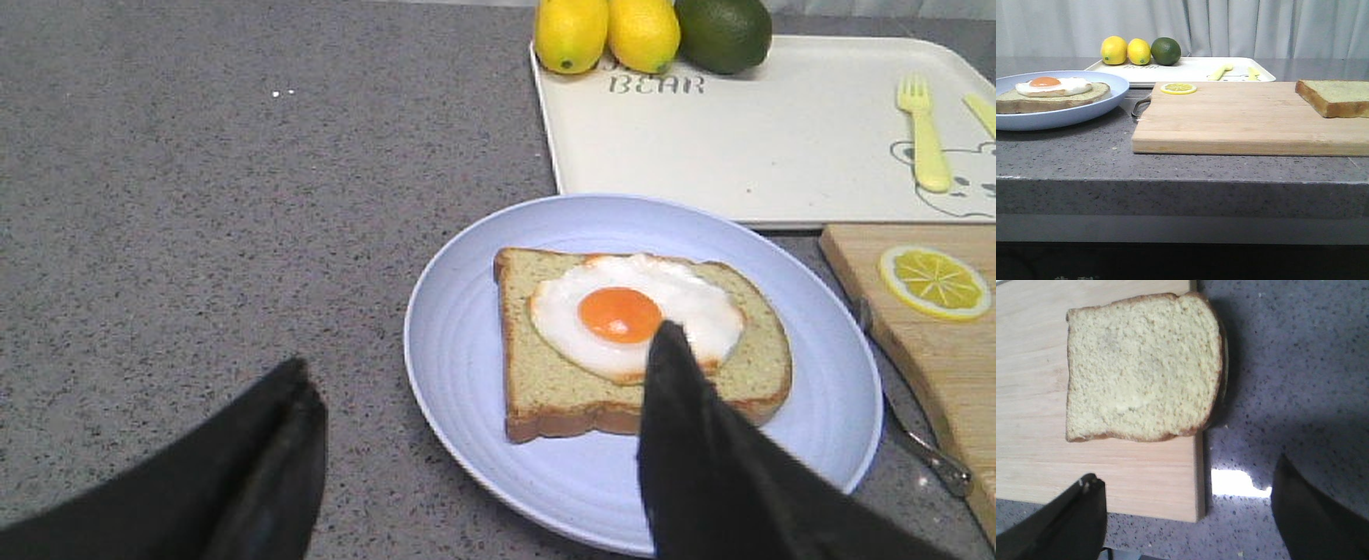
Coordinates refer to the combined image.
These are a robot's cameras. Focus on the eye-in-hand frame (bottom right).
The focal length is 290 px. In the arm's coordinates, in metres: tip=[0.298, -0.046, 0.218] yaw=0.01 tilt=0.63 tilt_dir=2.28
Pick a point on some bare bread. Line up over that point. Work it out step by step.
Bare bread: at (1141, 367)
Going straight down, the gripper lands at: (1249, 468)
Error right in the picture ≈ -0.071 m
Error up in the picture ≈ 0.080 m
Picture right, in the arm's axes = (cos(yaw), sin(yaw)) = (cos(0.01), sin(0.01)) = (1.000, 0.010)
Picture up, in the arm's axes = (-sin(yaw), cos(yaw)) = (-0.010, 1.000)
Move = error right × picture right + error up × picture up = -0.071 × (1.000, 0.010) + 0.080 × (-0.010, 1.000) = (-0.072, 0.079) m
Goal = tip + move = (0.298, -0.046) + (-0.072, 0.079) = (0.226, 0.033) m
Distance to move = √((-0.072)² + 0.079²) = 0.107 m
Lined up before moving (within 0.02 m)? 0.107 ≥ 0.02, so no
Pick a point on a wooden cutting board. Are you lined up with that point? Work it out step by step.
Wooden cutting board: at (1031, 455)
Going straight down, the gripper lands at: (1249, 468)
Error right in the picture ≈ -0.218 m
Error up in the picture ≈ 0.013 m
Picture right, in the arm's axes = (cos(yaw), sin(yaw)) = (cos(0.01), sin(0.01)) = (1.000, 0.010)
Picture up, in the arm's axes = (-sin(yaw), cos(yaw)) = (-0.010, 1.000)
Move = error right × picture right + error up × picture up = -0.218 × (1.000, 0.010) + 0.013 × (-0.010, 1.000) = (-0.218, 0.011) m
Goal = tip + move = (0.298, -0.046) + (-0.218, 0.011) = (0.080, -0.035) m
Distance to move = √((-0.218)² + 0.011²) = 0.218 m
Lined up (within 0.02 m)? 0.218 ≥ 0.02, so no
